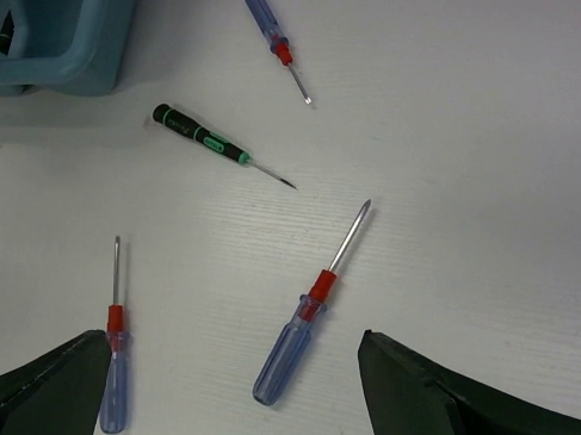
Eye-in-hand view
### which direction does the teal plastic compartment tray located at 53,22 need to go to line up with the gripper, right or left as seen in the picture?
right

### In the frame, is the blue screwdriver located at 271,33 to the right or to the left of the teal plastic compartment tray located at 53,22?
right

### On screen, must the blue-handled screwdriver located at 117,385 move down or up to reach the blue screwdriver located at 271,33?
up

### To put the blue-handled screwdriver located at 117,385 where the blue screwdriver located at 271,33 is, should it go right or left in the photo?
right

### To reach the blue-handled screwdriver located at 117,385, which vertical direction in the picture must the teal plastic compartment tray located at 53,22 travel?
down

